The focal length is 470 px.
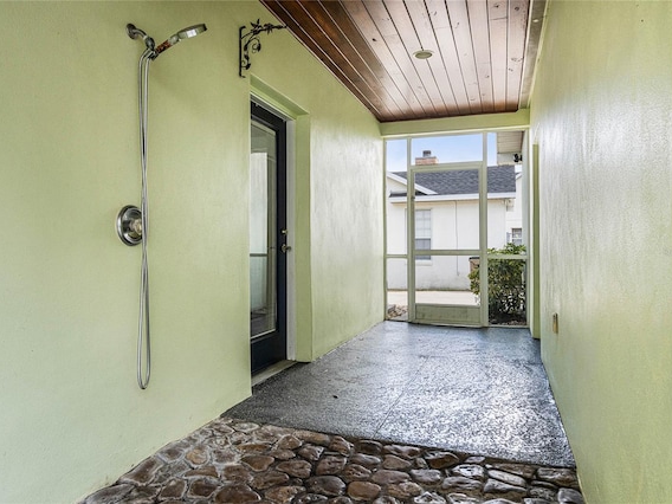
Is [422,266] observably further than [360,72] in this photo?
Yes

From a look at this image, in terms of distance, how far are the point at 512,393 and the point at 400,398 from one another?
2.53 feet

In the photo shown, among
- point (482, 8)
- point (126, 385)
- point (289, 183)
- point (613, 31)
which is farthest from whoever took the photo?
point (289, 183)

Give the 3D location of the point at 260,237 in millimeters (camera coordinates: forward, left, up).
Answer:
(3729, 604, 119)

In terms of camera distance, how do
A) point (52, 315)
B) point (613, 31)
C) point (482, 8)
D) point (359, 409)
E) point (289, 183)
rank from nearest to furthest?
point (613, 31) → point (52, 315) → point (359, 409) → point (482, 8) → point (289, 183)

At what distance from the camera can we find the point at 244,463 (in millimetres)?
2133

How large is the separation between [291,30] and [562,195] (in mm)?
2397

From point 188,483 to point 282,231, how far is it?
2.37m

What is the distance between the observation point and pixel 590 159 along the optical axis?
1679 millimetres

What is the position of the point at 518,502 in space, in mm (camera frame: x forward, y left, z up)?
(1813, -704, -965)

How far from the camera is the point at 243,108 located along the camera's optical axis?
301 centimetres

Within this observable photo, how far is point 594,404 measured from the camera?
165cm

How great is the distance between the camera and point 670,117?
895 mm

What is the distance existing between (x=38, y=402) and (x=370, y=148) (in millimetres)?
4910

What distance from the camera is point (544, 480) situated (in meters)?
1.97

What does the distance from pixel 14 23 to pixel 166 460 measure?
1870mm

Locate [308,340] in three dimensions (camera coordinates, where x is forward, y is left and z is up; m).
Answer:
(4.01, 0.24, -0.76)

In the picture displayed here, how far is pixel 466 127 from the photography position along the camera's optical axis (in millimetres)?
6000

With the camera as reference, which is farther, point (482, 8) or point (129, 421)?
point (482, 8)

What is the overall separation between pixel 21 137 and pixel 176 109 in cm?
90

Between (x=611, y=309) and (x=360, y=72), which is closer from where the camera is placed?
(x=611, y=309)

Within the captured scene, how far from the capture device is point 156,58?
225 cm

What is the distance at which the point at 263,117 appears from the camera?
3698 mm
